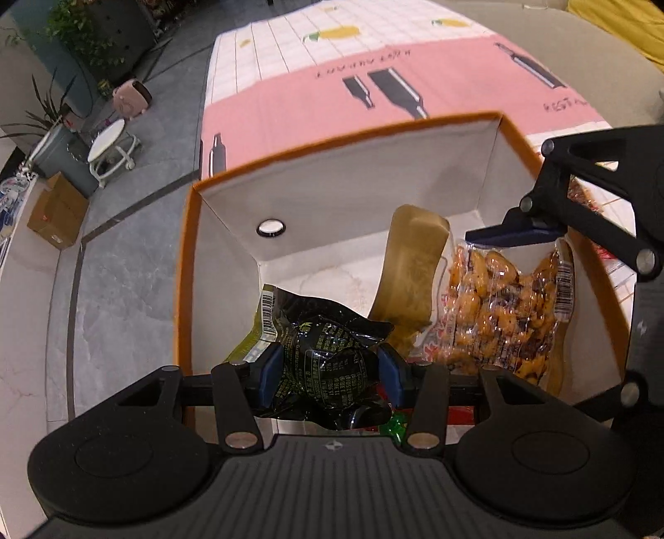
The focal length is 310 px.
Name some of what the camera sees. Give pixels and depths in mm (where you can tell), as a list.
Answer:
- beige sofa [622,57]
- crumpled black snack packet [323,365]: 132 mm
- orange-rimmed white box [332,194]: 210 mm

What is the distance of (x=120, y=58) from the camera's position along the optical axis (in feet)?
5.34

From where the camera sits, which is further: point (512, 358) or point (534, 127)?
point (534, 127)

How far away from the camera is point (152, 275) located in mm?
818

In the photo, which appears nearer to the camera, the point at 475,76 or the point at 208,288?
the point at 208,288

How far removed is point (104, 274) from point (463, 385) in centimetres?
116.6

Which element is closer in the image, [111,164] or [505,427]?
[505,427]

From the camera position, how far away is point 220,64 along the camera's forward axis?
51.9 cm

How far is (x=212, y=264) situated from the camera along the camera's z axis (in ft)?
0.60

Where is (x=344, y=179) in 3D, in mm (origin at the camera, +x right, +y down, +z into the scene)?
(6, -66, 199)

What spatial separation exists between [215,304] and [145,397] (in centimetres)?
10.6

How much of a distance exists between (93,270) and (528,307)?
1270 millimetres

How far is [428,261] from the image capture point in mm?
137

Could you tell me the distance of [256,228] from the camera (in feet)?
0.75

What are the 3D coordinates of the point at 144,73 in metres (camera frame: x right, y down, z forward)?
(-1.644, -1.768, 1.858)

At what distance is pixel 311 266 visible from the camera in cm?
26.0

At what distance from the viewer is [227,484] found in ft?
0.15

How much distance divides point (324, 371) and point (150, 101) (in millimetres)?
1984
